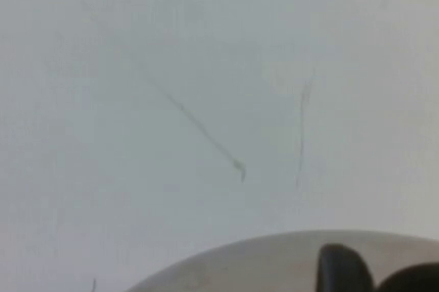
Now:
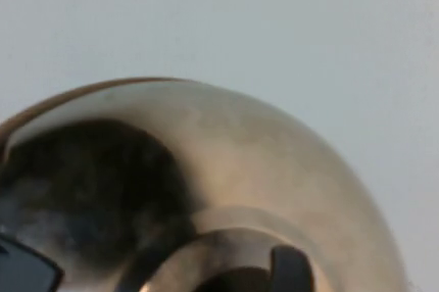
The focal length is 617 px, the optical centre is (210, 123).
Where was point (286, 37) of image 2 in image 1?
out of view
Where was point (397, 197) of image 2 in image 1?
[171, 8]
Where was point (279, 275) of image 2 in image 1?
on the gripper
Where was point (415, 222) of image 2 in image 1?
[188, 39]
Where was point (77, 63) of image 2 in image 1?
out of view
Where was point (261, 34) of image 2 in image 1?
out of view
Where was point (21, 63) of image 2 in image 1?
out of view
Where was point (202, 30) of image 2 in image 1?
out of view
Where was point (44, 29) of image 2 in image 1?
out of view
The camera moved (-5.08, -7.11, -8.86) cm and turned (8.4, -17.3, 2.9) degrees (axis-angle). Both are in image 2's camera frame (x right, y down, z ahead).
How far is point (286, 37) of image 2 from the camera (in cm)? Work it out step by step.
Match in image 1: out of view, so can't triangulate
Depth by eye: about 48.1 cm
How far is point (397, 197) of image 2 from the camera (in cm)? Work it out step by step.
Match in image 1: (171, 8)
Lens distortion: small
Without the rotation = (171, 8) rotated by (-8.4, 17.3, -2.9) degrees = (356, 96)
Shift in y = 96 - 197 = -101 px
Pixels from centre = 96 - 123 = -27 px
Depth = (focal length * move down - pixels from centre * move ahead) / shift = (617 * (-7.11) - (-27) * (-8.86)) / (-101) = (-4386.87 - 239.22) / (-101) = -4626.09 / (-101) = 45.8 cm
